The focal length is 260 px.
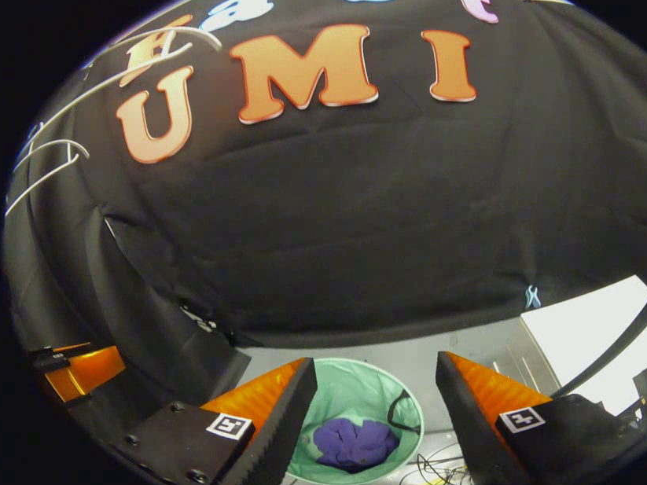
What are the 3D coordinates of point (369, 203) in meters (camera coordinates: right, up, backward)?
(0.128, 0.129, -0.706)

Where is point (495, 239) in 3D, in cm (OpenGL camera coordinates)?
(60.9, 2.1, -74.6)

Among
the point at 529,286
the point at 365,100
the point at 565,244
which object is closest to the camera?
the point at 365,100

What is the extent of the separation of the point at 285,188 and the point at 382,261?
40.7 centimetres

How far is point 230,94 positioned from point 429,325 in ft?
4.039

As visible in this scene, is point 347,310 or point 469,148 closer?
point 469,148

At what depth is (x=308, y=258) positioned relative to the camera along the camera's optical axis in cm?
81.2

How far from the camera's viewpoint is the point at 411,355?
0.970 metres

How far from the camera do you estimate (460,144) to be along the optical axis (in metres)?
0.591

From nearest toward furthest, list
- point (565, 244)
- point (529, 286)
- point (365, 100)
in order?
1. point (365, 100)
2. point (565, 244)
3. point (529, 286)

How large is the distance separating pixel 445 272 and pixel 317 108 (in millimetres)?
745

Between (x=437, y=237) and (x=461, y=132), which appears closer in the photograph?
(x=461, y=132)

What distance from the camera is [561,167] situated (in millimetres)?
559

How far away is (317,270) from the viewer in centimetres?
83.8

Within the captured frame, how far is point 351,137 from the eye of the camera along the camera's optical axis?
611 millimetres

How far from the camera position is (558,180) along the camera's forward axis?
586 mm

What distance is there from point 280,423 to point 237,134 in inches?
27.83

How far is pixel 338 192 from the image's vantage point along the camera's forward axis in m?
0.694

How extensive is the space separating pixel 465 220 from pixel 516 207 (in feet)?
0.689

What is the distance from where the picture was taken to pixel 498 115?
0.521 meters

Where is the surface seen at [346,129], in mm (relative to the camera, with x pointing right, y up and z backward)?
(47, 338, -600)

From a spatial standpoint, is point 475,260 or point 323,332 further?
point 323,332

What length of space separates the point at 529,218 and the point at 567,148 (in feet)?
1.188
